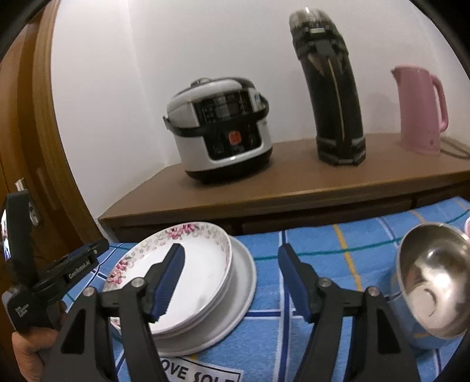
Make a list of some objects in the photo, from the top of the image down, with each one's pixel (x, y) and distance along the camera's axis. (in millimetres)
- white rice cooker: [218, 126]; 294 mm
- white floral plate: [205, 273]; 208 mm
- white round plate: [224, 318]; 150 mm

